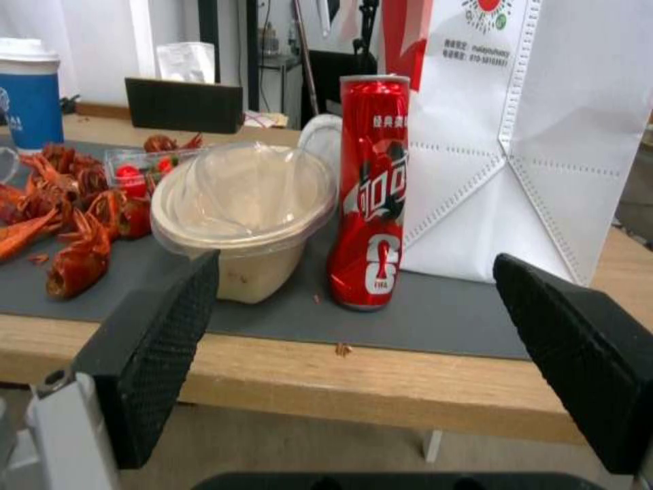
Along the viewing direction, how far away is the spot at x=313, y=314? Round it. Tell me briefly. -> 11 inches.
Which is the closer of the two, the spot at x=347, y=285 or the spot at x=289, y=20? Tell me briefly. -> Should be the spot at x=347, y=285.
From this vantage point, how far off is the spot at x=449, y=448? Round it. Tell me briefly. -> It's about 44 inches away.
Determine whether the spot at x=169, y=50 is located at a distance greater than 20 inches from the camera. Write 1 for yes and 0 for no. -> 1
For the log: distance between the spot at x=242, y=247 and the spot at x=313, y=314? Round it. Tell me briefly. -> Estimated: 3 inches.
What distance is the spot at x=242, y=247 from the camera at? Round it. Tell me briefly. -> Approximately 8 inches.
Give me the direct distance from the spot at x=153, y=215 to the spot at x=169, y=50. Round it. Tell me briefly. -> roughly 24 inches
